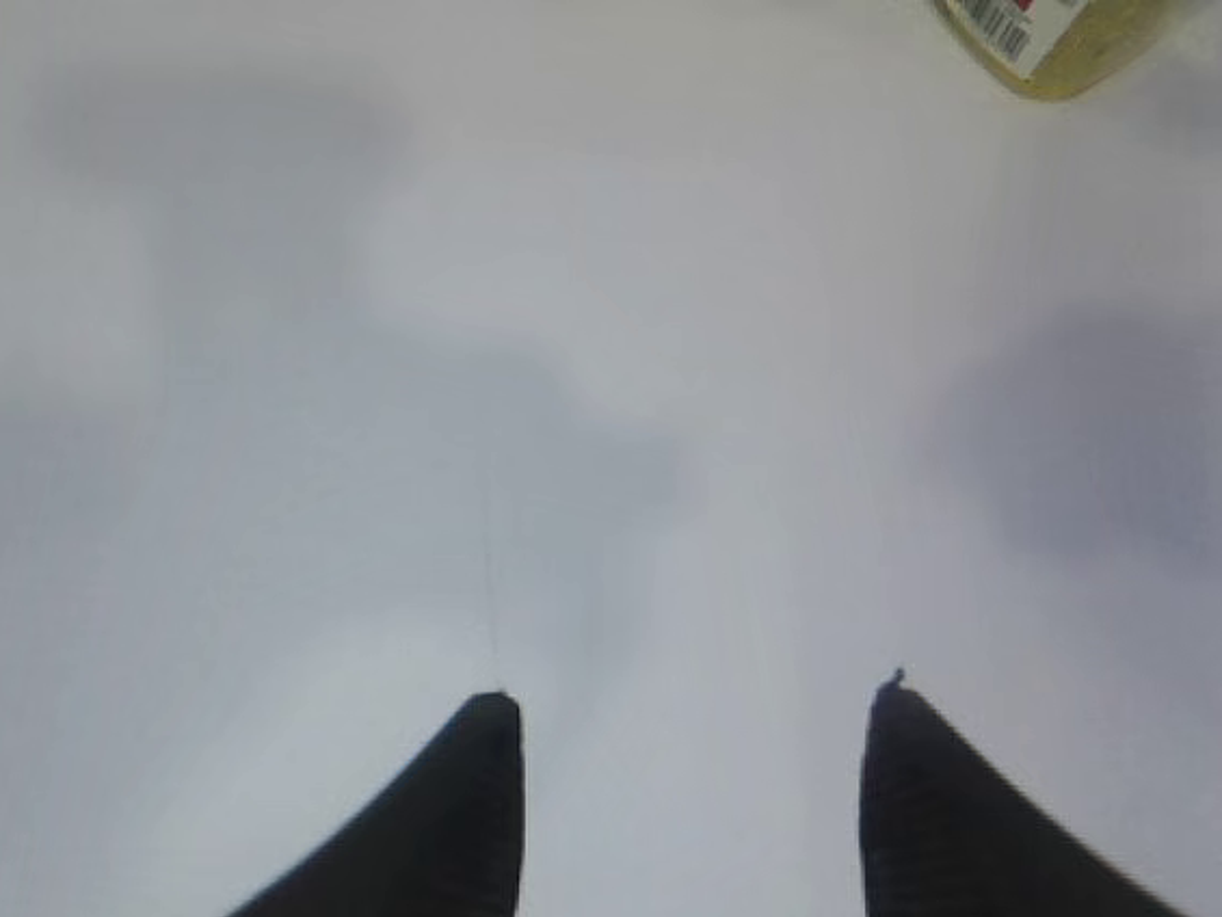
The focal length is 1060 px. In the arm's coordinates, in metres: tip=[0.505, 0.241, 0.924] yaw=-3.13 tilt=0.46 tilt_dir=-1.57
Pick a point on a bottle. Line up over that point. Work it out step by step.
Bottle: pixel (1050, 48)
Going straight down, the gripper lands at: (678, 664)
Offset right in the picture ≈ 0.090 m
Offset up in the picture ≈ 0.153 m
Picture right, in the arm's axes = (cos(yaw), sin(yaw)) = (cos(-3.13), sin(-3.13)) = (-1.000, -0.012)
Picture up, in the arm's axes = (-sin(yaw), cos(yaw)) = (0.012, -1.000)
Move = offset right * picture right + offset up * picture up = 0.090 * (-1.000, -0.012) + 0.153 * (0.012, -1.000) = (-0.088, -0.154) m
Goal = tip + move = (0.505, 0.241) + (-0.088, -0.154) = (0.417, 0.087) m
Distance to move = sqrt((-0.088)^2 + (-0.154)^2) = 0.177 m
Lined up before the move (within 0.02 m)? 0.177 >= 0.02, so no
